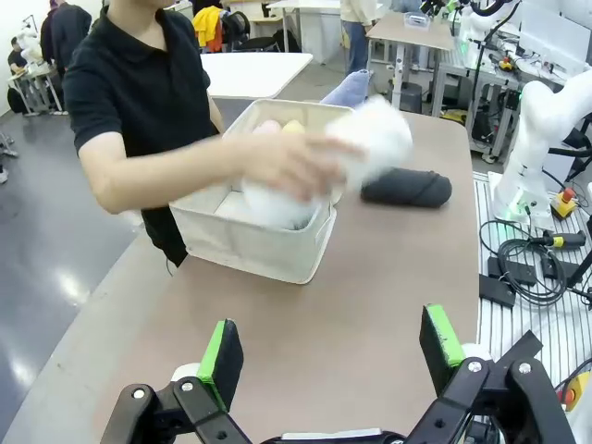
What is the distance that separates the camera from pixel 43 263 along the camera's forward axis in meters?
1.65

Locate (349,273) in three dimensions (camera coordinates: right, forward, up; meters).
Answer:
(0.123, 0.668, -0.089)

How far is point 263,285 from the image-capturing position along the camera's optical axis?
0.63 metres

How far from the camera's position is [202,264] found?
25.73 inches

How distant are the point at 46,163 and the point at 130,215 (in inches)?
52.26

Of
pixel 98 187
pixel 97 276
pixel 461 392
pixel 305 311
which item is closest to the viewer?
pixel 461 392

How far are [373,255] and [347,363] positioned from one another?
0.858 feet

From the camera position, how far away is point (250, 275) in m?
0.65

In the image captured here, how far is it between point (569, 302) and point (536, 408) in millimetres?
1022

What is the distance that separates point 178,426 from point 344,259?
2.036 feet

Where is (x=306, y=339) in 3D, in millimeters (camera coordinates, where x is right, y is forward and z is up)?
(31, 556, -190)

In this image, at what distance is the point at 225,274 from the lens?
25.23 inches

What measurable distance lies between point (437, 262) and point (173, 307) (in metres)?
0.56

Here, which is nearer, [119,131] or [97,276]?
[119,131]

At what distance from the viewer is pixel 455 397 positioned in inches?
3.04

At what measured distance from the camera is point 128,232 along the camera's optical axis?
1874 millimetres

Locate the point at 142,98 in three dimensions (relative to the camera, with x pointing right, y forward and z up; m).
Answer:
(-0.268, 0.546, 0.240)

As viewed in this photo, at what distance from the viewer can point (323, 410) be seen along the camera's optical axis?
1.533 ft

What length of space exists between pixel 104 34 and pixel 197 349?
57.1 centimetres

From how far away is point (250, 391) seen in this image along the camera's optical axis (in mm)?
481

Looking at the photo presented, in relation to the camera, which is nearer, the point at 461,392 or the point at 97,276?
the point at 461,392

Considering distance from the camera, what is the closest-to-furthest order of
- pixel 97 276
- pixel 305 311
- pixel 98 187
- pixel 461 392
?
pixel 461 392
pixel 98 187
pixel 305 311
pixel 97 276

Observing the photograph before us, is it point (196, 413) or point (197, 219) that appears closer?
point (196, 413)
